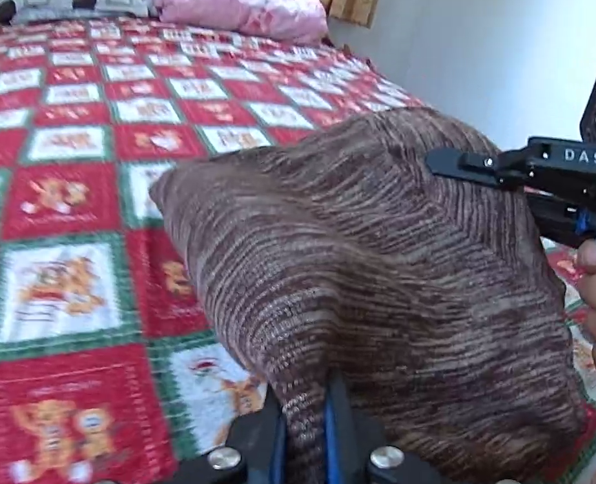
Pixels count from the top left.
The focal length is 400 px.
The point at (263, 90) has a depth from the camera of 0.627 m.
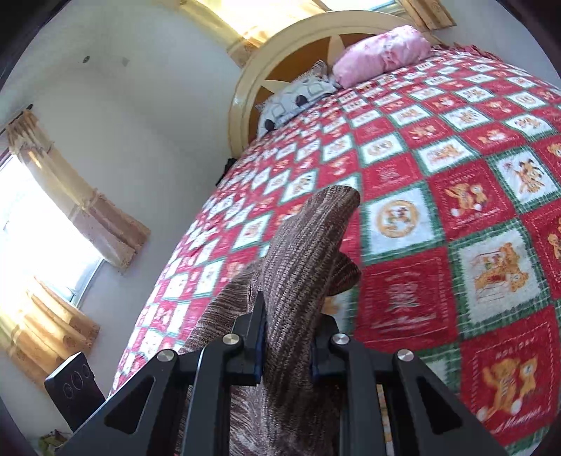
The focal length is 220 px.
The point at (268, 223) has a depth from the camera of 0.414 m.
